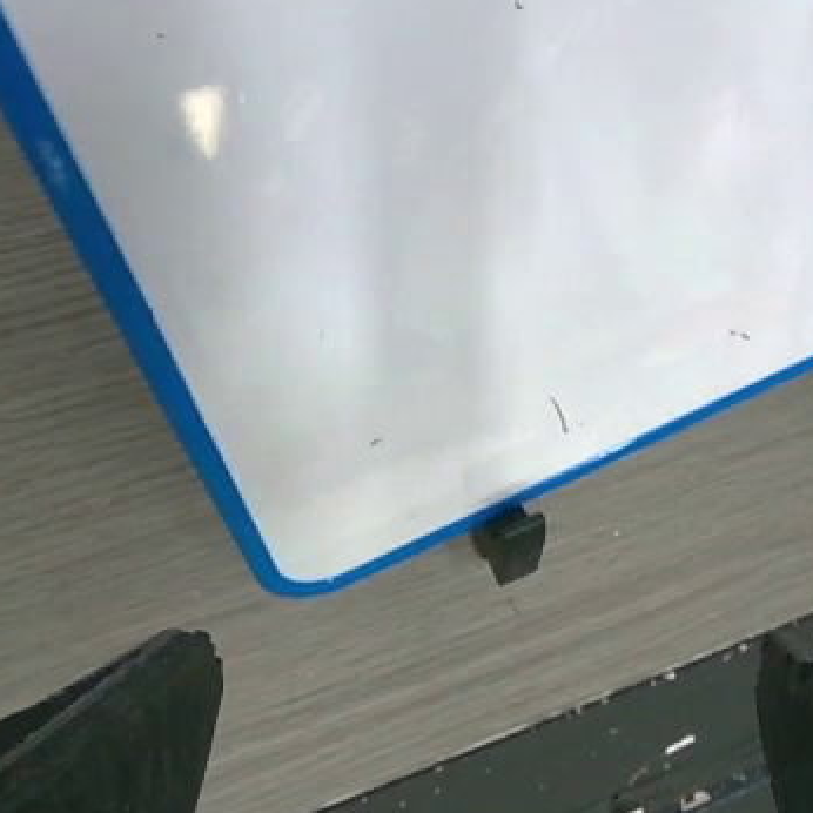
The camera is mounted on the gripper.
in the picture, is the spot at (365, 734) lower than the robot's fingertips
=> Yep
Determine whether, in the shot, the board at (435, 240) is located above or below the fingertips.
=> Above
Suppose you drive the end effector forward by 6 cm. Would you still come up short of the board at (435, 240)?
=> Yep
